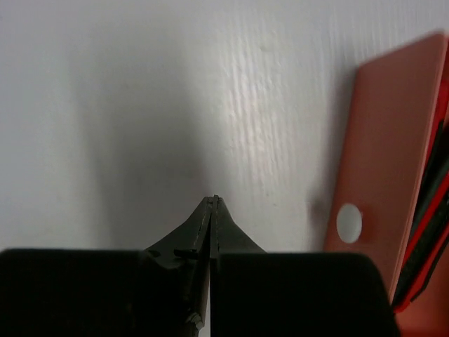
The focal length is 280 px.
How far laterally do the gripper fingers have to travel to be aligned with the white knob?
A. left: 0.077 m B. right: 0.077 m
B
